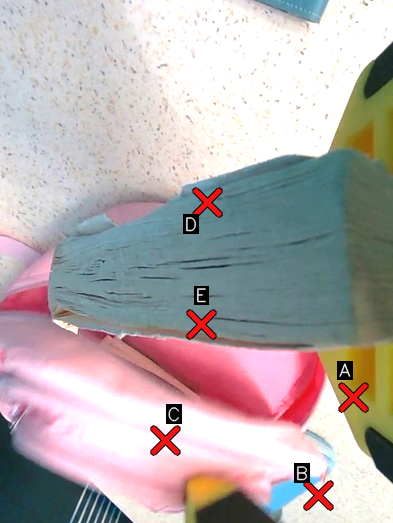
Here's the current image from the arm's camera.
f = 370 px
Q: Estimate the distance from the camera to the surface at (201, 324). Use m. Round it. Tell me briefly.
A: 0.06 meters from the camera.
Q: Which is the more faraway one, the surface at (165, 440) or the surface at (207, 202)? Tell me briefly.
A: The surface at (165, 440) lies farther out.
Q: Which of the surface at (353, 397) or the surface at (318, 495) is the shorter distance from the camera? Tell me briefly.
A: The surface at (353, 397).
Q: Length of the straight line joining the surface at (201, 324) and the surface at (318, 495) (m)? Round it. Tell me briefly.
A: About 0.63 meters.
